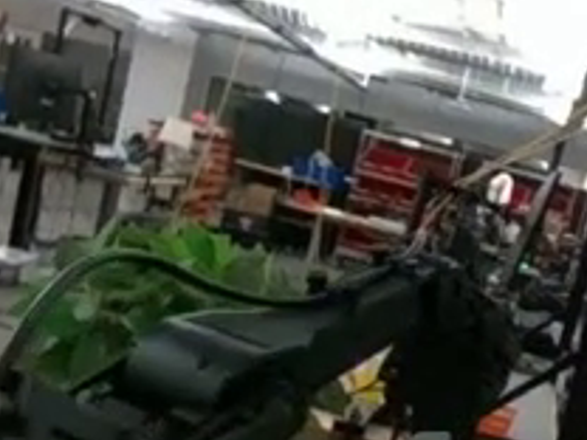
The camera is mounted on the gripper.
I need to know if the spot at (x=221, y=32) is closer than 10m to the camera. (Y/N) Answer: Y
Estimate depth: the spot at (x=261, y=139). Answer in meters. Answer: Close to 5.76m.
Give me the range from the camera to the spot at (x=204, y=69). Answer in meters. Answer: Approximately 5.88m.
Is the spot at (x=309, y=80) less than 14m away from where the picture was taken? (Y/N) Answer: Y
